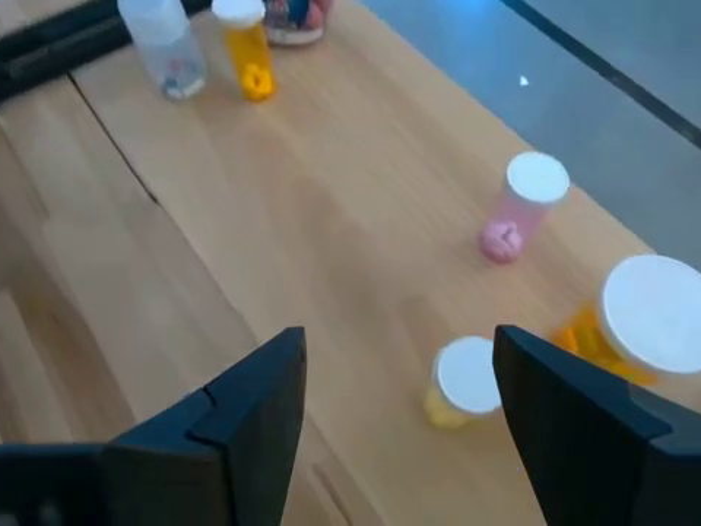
1. Estimate how far the white lid at pixel <666, 322> sits to the left or right of the gripper tips. Answer in cm. Tell me briefly.
Looks like 9.7 centimeters right.
2. what correction lines the end effector up with the small yellow vial at pixel <241, 41>? horizontal and vertical
Answer in cm. Tell me briefly.
Roughly 7.9 centimeters left and 7.9 centimeters up.
3. Exercise: find the lateral displacement from the fingertips to the pink bottle at pixel <536, 184>. Answer in cm. Tell me briefly.
My estimate is 6.2 centimeters right.
4. How far must the jaws travel forward to reach the level of the pink bottle at pixel <536, 184>, in cm? Tell me briefly.
Roughly 10.2 centimeters ahead of the tips.
5. Teleop check — nudging the hand 3 centimeters forward, would it still be short of the white lid at pixel <666, 322>? (Y/N)
Y.
6. How far away does the small yellow vial at pixel <241, 41> sit from the point where this was shot, in cm? Tell me briefly.
Close to 26.3 centimeters.
